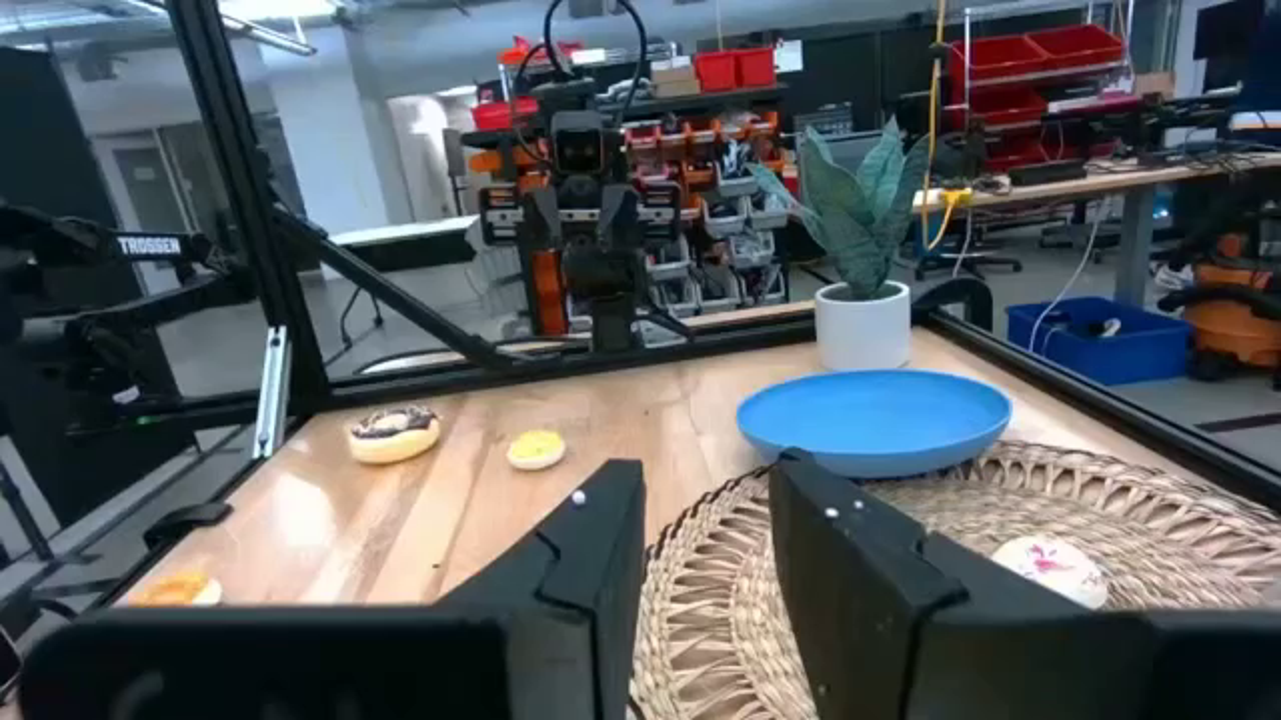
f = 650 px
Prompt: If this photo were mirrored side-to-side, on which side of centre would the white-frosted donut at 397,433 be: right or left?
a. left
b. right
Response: b.

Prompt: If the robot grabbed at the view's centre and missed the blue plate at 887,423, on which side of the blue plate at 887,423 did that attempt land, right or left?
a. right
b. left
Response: b.

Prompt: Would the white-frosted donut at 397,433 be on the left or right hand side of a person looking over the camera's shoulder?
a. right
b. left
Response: b.

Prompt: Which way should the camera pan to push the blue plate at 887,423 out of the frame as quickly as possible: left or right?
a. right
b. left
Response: b.

